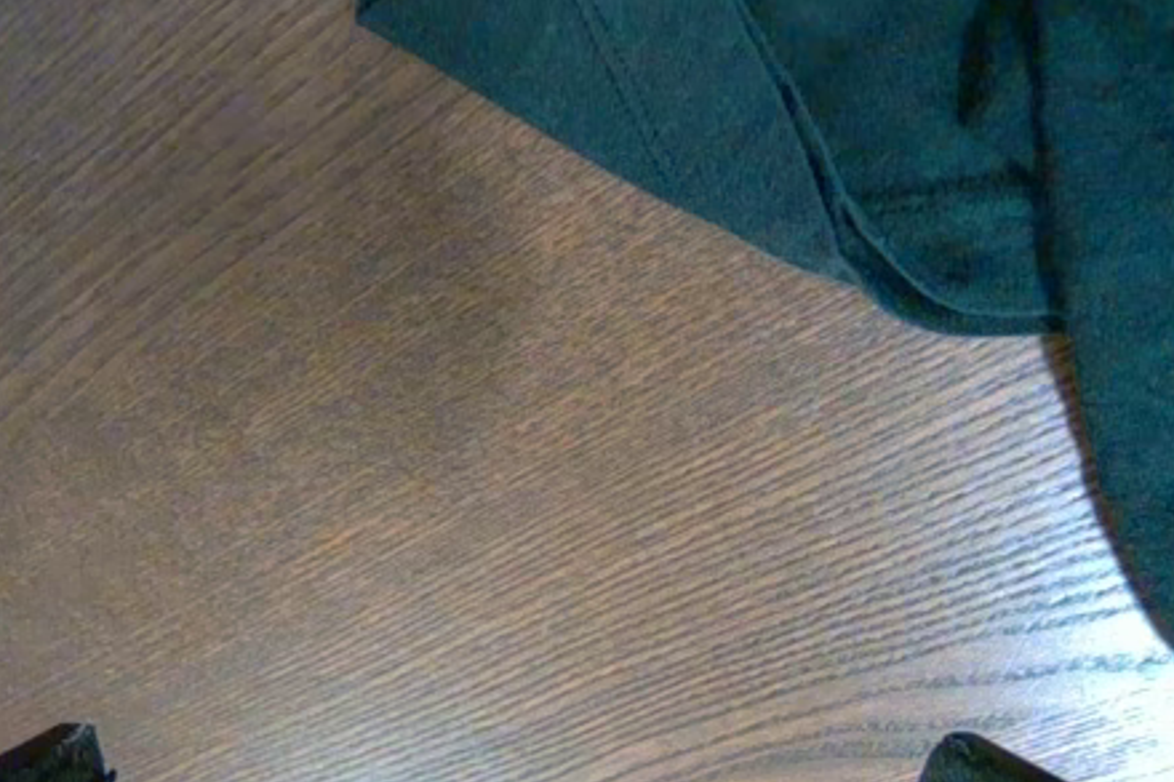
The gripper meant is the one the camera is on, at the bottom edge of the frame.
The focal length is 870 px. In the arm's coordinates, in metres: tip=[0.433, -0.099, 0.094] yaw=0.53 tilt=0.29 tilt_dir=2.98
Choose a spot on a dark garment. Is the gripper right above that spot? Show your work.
Dark garment: pixel (1044, 153)
Spot straight below the gripper: (620, 507)
Offset right in the picture ≈ 0.072 m
Offset up in the picture ≈ 0.072 m
Picture right, in the arm's axes = (cos(yaw), sin(yaw)) = (cos(0.53), sin(0.53)) = (0.863, 0.506)
Picture up, in the arm's axes = (-sin(yaw), cos(yaw)) = (-0.506, 0.863)
Move = offset right × picture right + offset up × picture up = 0.072 × (0.863, 0.506) + 0.072 × (-0.506, 0.863) = (0.026, 0.099) m
Goal = tip + move = (0.433, -0.099) + (0.026, 0.099) = (0.459, 0.000) m
Length of the move = √(0.026² + 0.099²) = 0.102 m
Lined up (within 0.02 m)? 0.102 ≥ 0.02, so no
